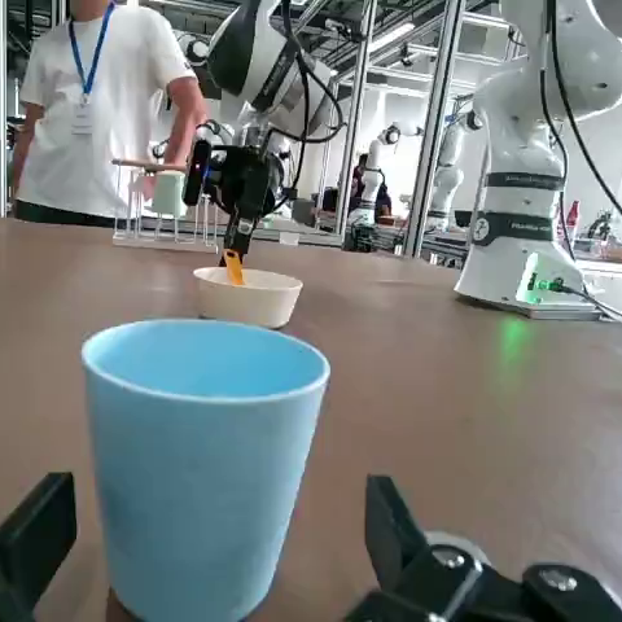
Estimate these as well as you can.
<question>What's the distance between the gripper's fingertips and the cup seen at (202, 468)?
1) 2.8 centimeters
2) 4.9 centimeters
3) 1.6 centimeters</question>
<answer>1) 2.8 centimeters</answer>
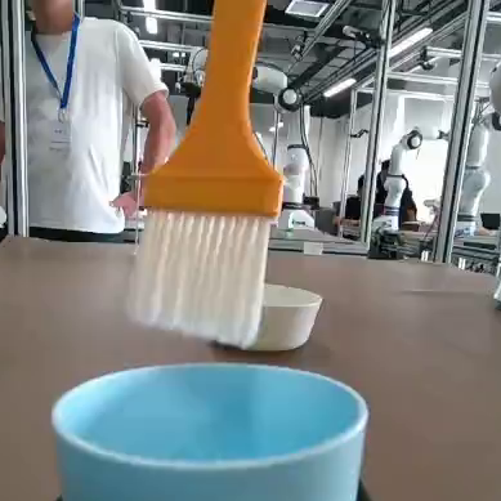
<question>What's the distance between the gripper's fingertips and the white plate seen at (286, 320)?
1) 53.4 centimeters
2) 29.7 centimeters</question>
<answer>2) 29.7 centimeters</answer>
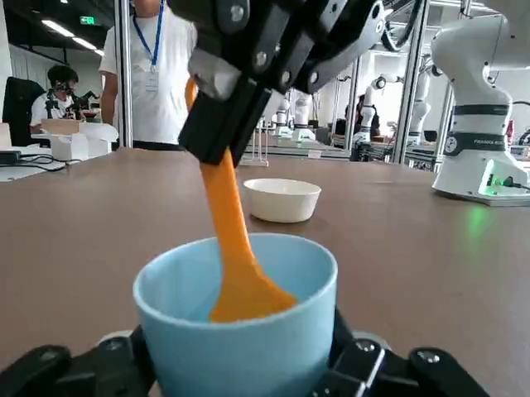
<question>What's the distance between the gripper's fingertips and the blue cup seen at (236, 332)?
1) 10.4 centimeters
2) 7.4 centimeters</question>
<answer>2) 7.4 centimeters</answer>
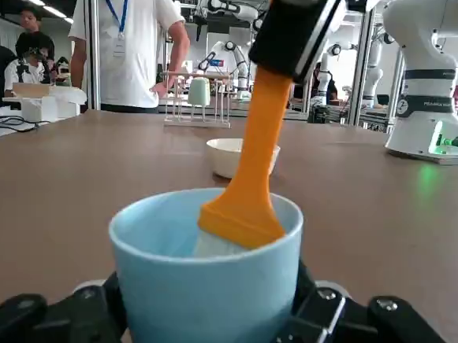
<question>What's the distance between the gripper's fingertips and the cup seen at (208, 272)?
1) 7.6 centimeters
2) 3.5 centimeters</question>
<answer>1) 7.6 centimeters</answer>
